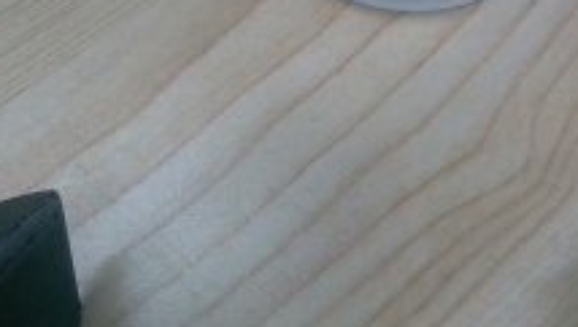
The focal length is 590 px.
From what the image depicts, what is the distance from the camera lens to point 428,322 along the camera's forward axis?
0.307 ft

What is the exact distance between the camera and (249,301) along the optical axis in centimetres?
9.7

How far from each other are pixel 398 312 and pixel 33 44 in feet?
0.293

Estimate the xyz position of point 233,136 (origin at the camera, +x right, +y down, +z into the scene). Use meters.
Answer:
(-0.010, -0.005, 0.112)

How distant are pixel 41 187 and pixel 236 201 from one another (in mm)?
36

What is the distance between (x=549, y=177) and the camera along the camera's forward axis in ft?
0.344

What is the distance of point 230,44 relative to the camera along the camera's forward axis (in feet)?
0.400

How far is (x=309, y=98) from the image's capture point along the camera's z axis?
115 mm

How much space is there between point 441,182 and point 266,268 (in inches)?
1.39

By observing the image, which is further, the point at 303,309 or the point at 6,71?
the point at 6,71

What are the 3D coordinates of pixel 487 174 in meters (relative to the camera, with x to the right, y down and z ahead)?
(0.036, 0.002, 0.106)

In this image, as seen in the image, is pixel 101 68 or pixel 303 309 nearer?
pixel 303 309

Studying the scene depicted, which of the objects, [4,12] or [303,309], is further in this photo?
[4,12]

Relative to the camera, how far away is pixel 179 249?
102mm

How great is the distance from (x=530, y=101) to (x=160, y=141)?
71 millimetres

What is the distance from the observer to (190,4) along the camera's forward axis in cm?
12.7

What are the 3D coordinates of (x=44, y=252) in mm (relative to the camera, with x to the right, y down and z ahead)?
(-32, 12, 78)

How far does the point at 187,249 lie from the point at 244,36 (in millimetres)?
46

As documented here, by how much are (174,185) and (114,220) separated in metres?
0.012

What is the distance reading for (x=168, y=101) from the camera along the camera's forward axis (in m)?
0.116

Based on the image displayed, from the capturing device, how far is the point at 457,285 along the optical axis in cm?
9.6
